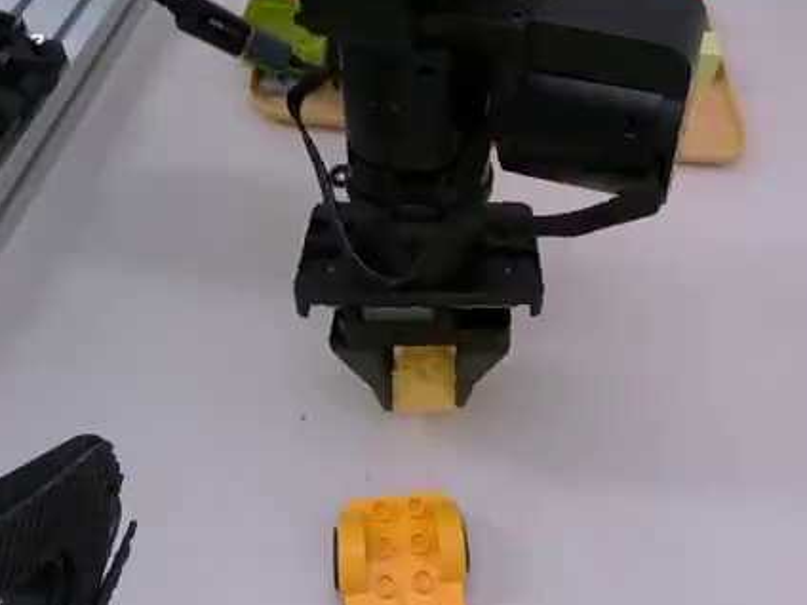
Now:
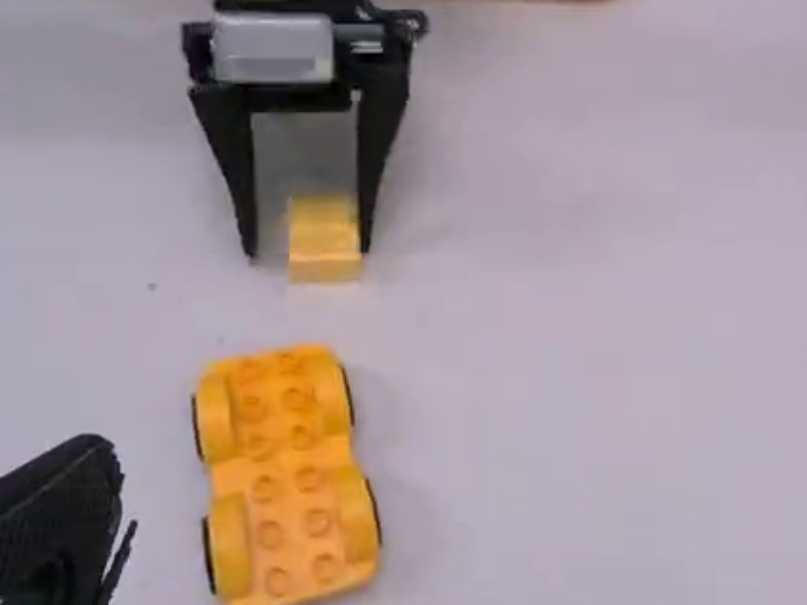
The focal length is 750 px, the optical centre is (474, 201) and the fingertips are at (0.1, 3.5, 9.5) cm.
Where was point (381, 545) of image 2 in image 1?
out of view
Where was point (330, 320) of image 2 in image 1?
[453, 467]
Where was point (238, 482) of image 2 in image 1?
out of view
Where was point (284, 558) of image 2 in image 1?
out of view
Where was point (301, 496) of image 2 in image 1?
out of view
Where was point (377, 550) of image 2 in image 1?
out of view
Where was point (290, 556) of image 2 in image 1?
out of view
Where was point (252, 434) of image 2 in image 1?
[381, 573]
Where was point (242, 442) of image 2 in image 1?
[373, 579]
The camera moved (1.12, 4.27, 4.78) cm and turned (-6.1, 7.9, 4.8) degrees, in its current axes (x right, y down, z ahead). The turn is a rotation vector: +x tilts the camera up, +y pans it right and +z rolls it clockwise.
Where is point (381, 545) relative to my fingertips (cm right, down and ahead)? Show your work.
Match in image 1: out of view, so can't triangulate
Estimated depth ≈ 28.3 cm
Right of the camera = (x - centre x) · depth / focal length = (381 - 474) · 28.3 / 750 = -3.5 cm
Down from the camera = (y - centre y) · depth / focal length = (545 - 201) · 28.3 / 750 = 13.0 cm
From the fingertips = (right, down, depth) - fingertips = (-3.5, 13.0, 28.3) - (0.1, 3.5, 9.5) = (-3.6, 9.5, 18.8) cm
Between the fingers? no
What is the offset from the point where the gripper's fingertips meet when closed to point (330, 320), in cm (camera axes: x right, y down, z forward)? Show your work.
Match in image 1: (453, 467)
Lens distortion: small
Corrected for the turn = (453, 467) rotated by (6.1, -7.9, -4.8) degrees = (370, 388)
Disparity in y = 388 - 320 = 68 px
Pixels from centre = 388 - 201 = 187 px
Depth = (focal length · move down - pixels from centre · move ahead) / disparity = (750 · 4.27 - 187 · 4.78) / 68 = (3202.5 - 893.86) / 68 = 2308.64 / 68 = 34.0 cm
Right of the camera = (x - centre x) · depth / focal length = (330 - 474) · 34.0 / 750 = -6.5 cm
Down from the camera = (y - centre y) · depth / focal length = (320 - 201) · 34.0 / 750 = 5.4 cm
From the fingertips = (right, down, depth) - fingertips = (-6.5, 5.4, 34.0) - (0.1, 3.5, 9.5) = (-6.6, 1.9, 24.5) cm
Between the fingers? no
